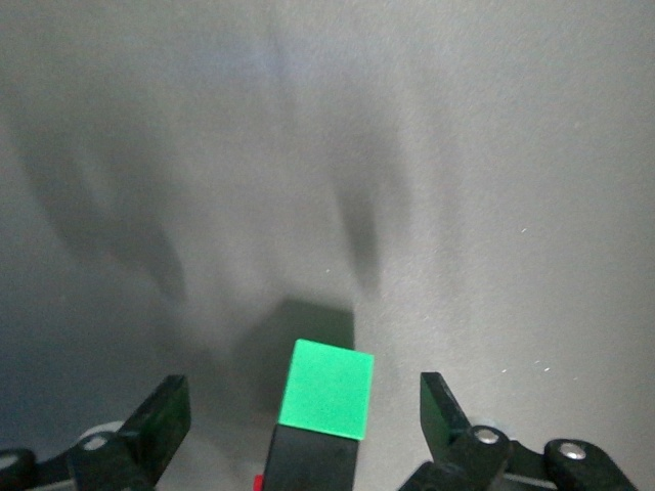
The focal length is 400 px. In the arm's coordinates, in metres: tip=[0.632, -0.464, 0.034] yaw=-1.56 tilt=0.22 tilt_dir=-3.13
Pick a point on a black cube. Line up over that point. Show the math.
Black cube: at (307, 466)
Where the gripper would land: (305, 399)
Error right in the picture ≈ 0.002 m
Error up in the picture ≈ -0.013 m
Picture right, in the arm's axes = (cos(yaw), sin(yaw)) = (cos(-1.56), sin(-1.56)) = (0.011, -1.000)
Picture up, in the arm's axes = (-sin(yaw), cos(yaw)) = (1.000, 0.011)
Move = error right × picture right + error up × picture up = 0.002 × (0.011, -1.000) + (-0.013) × (1.000, 0.011) = (-0.013, -0.002) m
New position = tip + move = (0.632, -0.464) + (-0.013, -0.002) = (0.619, -0.466) m
Length of the move = √((-0.013)² + (-0.002)²) = 0.013 m
Lined up before the move (within 0.02 m)? 0.013 < 0.02, so yes
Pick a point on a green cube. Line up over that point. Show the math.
Green cube: at (328, 388)
Where the gripper would land: (305, 399)
Error right in the picture ≈ 0.010 m
Error up in the picture ≈ 0.010 m
Picture right, in the arm's axes = (cos(yaw), sin(yaw)) = (cos(-1.56), sin(-1.56)) = (0.011, -1.000)
Picture up, in the arm's axes = (-sin(yaw), cos(yaw)) = (1.000, 0.011)
Move = error right × picture right + error up × picture up = 0.010 × (0.011, -1.000) + 0.010 × (1.000, 0.011) = (0.010, -0.010) m
New position = tip + move = (0.632, -0.464) + (0.010, -0.010) = (0.642, -0.474) m
Length of the move = √(0.010² + (-0.010)²) = 0.014 m
Lined up before the move (within 0.02 m)? 0.014 < 0.02, so yes
